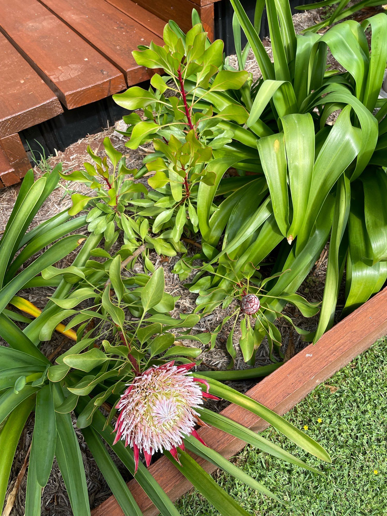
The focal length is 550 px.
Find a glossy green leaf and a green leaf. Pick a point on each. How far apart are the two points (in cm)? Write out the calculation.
Glossy green leaf: at (269, 418), depth ≈ 88.3 cm
Green leaf: at (335, 258), depth ≈ 94.9 cm
Gap in the image plane ≈ 28.6 cm
Depth gap = 94.9 - 88.3 = 6.6 cm
Total distance = sqrt(gap in the image plane^2 + depth gap^2) = sqrt(28.6^2 + 6.6^2) = 29.4 cm
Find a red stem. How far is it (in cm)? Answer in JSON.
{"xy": [184, 99], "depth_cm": 92.1}
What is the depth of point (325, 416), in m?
1.053
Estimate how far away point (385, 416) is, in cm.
104.7
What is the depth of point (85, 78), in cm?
128.9
